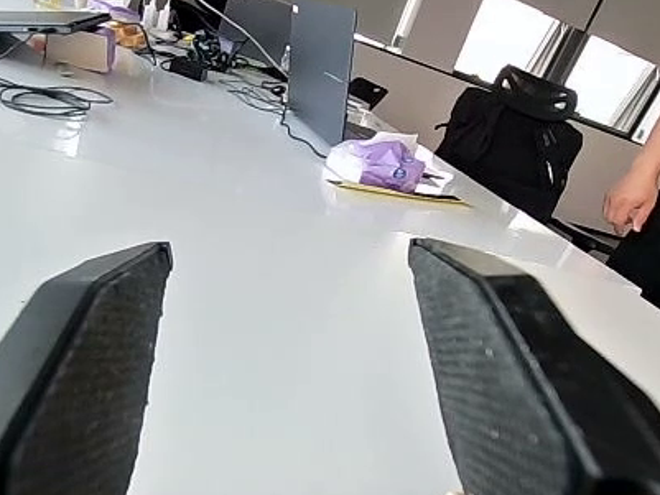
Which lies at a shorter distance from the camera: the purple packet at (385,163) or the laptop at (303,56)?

The purple packet, it seems.

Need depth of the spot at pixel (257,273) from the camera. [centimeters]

38.4 centimeters from the camera.

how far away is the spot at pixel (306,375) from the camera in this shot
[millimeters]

The spot at pixel (306,375) sits about 298 millimeters away.

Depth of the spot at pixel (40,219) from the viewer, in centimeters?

33.4 centimeters from the camera.

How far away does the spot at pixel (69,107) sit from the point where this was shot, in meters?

Depth: 0.570 meters.

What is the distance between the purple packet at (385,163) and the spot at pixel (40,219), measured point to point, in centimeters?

Straight line: 50.9 centimeters.

